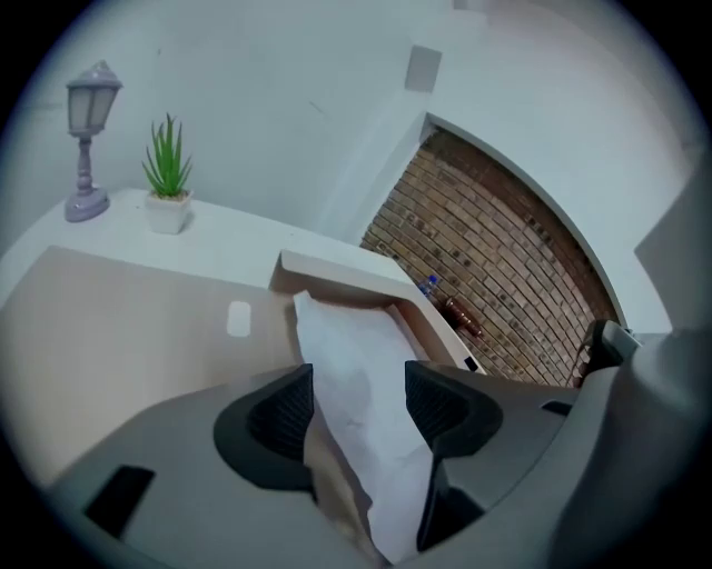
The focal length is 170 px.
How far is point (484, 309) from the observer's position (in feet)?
2.587

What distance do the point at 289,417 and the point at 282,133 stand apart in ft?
2.057

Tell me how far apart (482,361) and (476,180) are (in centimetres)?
103.4

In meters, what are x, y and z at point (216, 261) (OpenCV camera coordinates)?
(-0.161, -0.025, 0.159)

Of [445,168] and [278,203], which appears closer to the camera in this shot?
[278,203]

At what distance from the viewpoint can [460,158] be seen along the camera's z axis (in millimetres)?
654

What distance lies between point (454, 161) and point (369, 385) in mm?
1014

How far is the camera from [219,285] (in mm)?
141

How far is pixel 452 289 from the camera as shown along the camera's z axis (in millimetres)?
847

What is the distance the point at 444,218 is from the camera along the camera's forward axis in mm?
777

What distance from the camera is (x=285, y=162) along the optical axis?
462mm

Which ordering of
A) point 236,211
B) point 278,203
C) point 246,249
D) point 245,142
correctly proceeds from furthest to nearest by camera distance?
1. point 278,203
2. point 245,142
3. point 236,211
4. point 246,249

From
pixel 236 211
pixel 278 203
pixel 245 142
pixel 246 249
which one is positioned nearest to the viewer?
pixel 246 249

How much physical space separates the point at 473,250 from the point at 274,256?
35.37 inches

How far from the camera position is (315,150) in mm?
512

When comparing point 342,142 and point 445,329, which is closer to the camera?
point 445,329

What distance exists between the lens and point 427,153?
71.4cm

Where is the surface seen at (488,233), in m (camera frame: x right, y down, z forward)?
(0.662, -0.250, 0.697)

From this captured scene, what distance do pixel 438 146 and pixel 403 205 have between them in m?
0.378

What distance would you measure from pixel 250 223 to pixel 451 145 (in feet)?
3.239

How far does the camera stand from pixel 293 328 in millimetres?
157

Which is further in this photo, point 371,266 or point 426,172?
point 426,172

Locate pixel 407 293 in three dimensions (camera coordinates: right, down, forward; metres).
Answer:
(0.075, 0.015, 0.241)
